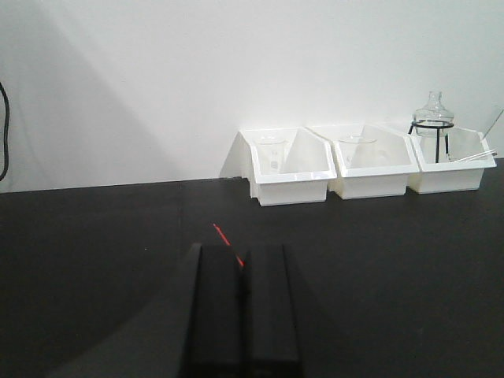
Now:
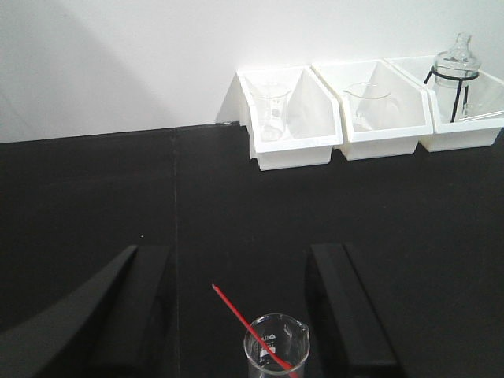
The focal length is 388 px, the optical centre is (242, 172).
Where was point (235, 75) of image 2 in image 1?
[237, 133]
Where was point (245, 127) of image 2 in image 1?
[246, 178]
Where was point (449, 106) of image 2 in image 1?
[431, 152]
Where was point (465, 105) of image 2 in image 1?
[447, 154]
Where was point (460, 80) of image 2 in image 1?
[438, 128]
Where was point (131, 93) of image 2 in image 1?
[144, 147]
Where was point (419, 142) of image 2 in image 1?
[408, 186]
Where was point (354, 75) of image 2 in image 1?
[345, 135]
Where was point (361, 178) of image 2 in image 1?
[356, 210]
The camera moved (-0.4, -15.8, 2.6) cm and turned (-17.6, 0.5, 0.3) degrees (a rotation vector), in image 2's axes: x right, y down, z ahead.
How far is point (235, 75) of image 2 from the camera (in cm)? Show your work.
Same point in image 1: (237, 133)
Lens distortion: small
Without the rotation = (237, 133) rotated by (17.6, -0.5, -0.3) degrees = (232, 5)
Shift in y = 5 - 75 = -70 px
Pixels from centre = 5 - 172 = -167 px
Depth = (focal length × move down - pixels from centre × move ahead) / shift = (388 × (-15.8) - (-167) × 2.6) / (-70) = (-6130.4 - (-434.2)) / (-70) = -5696.2 / (-70) = 81.4 cm
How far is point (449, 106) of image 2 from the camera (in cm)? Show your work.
Same point in image 1: (431, 152)
Lens distortion: small
Without the rotation = (431, 152) rotated by (17.6, -0.5, -0.3) degrees = (439, 26)
Shift in y = 26 - 106 = -80 px
Pixels from centre = 26 - 172 = -146 px
Depth = (focal length × move down - pixels from centre × move ahead) / shift = (388 × (-15.8) - (-146) × 2.6) / (-80) = (-6130.4 - (-379.6)) / (-80) = -5750.8 / (-80) = 71.9 cm
